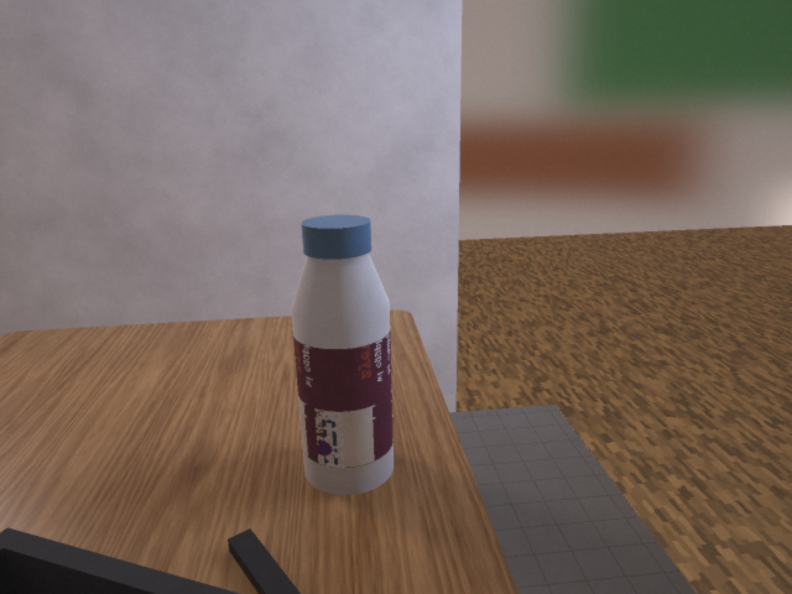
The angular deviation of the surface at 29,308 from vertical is 0 deg.
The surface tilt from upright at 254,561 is 89 deg.
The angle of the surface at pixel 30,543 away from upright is 90 deg.
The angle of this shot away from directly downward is 71 deg.
